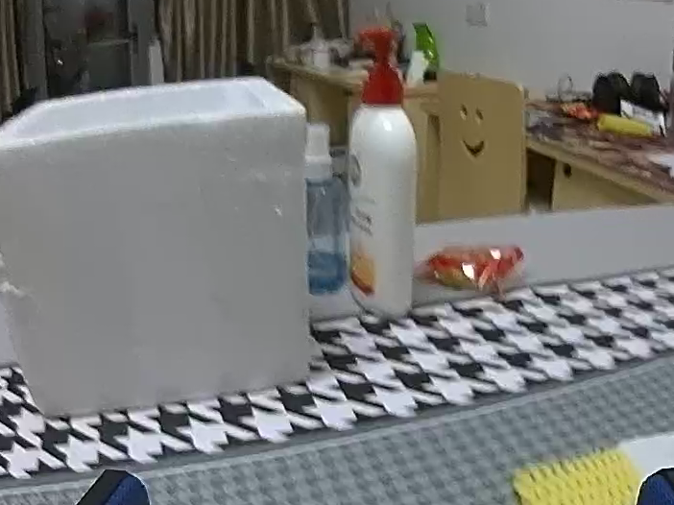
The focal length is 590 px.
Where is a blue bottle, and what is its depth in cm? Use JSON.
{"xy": [325, 189], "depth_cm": 42.2}
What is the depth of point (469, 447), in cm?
29.7
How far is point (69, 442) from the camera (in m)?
0.282
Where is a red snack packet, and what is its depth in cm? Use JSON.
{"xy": [453, 267], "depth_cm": 46.3}
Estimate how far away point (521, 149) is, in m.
1.125
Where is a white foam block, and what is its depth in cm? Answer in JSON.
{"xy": [144, 215], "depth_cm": 26.7}
